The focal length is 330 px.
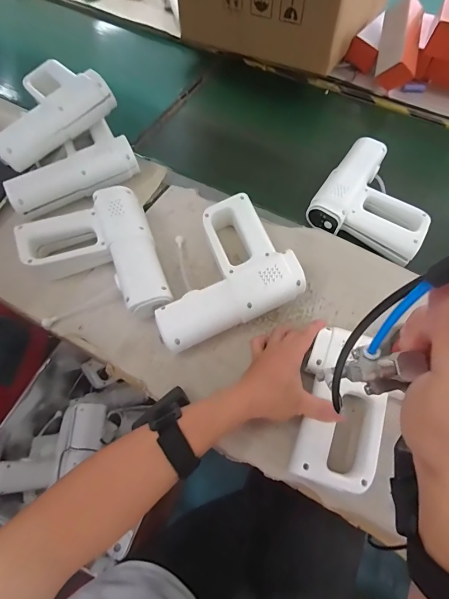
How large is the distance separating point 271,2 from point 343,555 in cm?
95.6

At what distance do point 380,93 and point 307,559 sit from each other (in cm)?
91.7

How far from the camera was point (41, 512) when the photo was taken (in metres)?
0.306

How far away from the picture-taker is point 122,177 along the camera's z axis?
584 mm

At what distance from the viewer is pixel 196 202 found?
579mm

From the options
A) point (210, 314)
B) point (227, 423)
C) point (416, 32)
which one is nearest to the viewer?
point (227, 423)

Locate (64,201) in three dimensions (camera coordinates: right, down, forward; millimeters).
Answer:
(-268, -167, 563)

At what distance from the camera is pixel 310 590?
1.508 ft

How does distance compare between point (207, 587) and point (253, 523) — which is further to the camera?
point (253, 523)

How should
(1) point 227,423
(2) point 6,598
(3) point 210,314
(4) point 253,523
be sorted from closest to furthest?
1. (2) point 6,598
2. (1) point 227,423
3. (3) point 210,314
4. (4) point 253,523

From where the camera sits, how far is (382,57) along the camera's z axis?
25.93 inches

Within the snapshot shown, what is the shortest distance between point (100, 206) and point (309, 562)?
598 millimetres

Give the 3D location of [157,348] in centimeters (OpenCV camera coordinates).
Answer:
(-9.3, 6.6, 47.4)

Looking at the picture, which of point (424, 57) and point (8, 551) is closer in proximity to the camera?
point (8, 551)

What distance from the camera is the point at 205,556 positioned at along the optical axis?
552mm

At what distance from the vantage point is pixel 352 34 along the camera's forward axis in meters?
0.689

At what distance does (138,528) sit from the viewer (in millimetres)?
663

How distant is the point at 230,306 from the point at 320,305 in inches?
5.71

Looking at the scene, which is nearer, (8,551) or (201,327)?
(8,551)

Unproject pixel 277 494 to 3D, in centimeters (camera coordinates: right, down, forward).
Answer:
(9.1, 32.5, 56.6)

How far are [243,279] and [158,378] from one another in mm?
177

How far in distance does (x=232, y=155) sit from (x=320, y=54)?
0.902 feet

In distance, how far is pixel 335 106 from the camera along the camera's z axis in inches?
28.87
